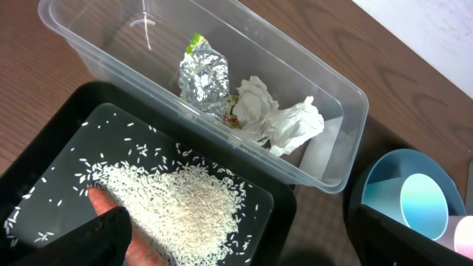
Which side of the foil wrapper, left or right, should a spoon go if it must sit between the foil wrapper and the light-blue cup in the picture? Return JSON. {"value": "right"}
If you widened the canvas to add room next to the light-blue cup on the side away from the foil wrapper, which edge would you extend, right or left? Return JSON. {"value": "right"}
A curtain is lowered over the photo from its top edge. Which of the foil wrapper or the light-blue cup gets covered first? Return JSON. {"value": "the foil wrapper"}
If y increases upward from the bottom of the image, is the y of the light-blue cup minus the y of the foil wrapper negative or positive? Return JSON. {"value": "negative"}
